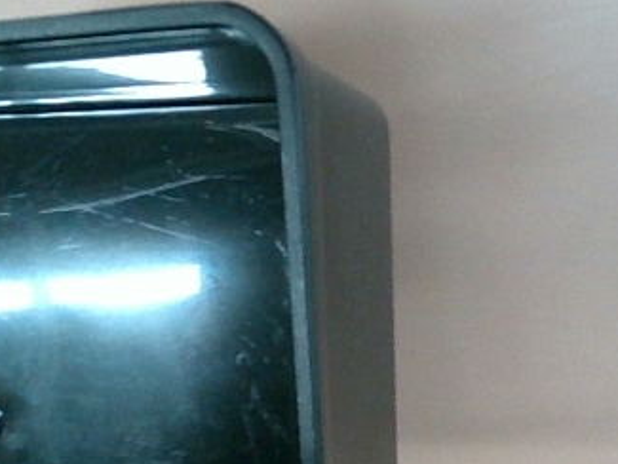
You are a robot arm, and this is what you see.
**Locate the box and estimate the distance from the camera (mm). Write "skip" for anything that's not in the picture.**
(345, 280), 156 millimeters

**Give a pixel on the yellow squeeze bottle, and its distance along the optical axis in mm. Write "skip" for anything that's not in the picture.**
skip

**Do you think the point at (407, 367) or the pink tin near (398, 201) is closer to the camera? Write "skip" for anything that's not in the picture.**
skip

